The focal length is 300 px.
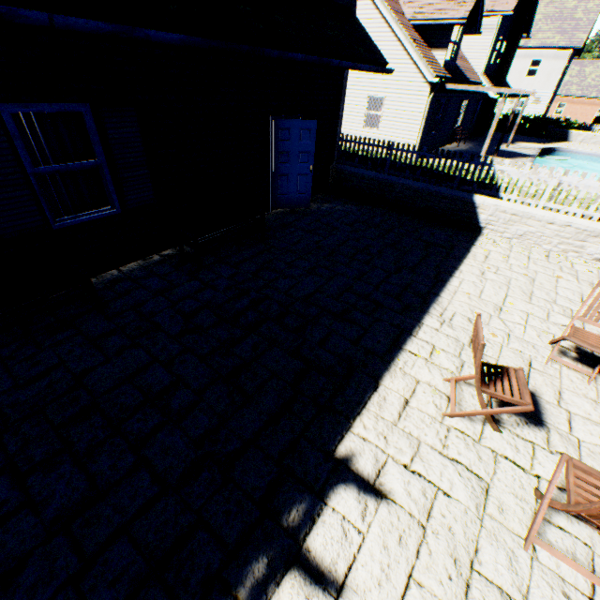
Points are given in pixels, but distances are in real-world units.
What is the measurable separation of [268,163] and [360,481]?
7118 millimetres

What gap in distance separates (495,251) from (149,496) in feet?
26.3

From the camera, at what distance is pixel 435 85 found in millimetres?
13844

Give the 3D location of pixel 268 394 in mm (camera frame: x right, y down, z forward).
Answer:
(-374, 1121, 3568)

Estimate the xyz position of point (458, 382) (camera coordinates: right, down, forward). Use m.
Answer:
(2.06, 1.06, 3.89)

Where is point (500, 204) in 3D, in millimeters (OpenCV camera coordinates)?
(5030, -2391, 7539)

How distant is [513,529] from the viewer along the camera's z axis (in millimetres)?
2615

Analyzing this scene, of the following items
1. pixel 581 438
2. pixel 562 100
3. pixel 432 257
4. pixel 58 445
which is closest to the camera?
pixel 58 445

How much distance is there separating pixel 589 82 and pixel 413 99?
5097cm

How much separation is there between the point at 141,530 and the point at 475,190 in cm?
1238

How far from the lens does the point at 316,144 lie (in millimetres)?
8797

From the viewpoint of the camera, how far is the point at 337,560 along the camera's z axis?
237cm

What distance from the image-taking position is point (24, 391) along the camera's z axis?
3.40 meters

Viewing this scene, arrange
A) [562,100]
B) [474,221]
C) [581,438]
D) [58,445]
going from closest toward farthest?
[58,445]
[581,438]
[474,221]
[562,100]

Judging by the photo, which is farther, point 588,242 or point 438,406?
point 588,242

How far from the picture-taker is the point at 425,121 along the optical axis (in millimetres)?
15031

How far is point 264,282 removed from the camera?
5477 mm

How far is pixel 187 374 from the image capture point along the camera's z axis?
147 inches

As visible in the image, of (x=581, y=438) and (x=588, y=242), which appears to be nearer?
(x=581, y=438)

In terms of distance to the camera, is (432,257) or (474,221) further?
(474,221)

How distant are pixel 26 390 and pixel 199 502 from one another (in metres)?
2.47

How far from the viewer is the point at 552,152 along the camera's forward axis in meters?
22.7

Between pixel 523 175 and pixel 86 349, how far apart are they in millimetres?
12344
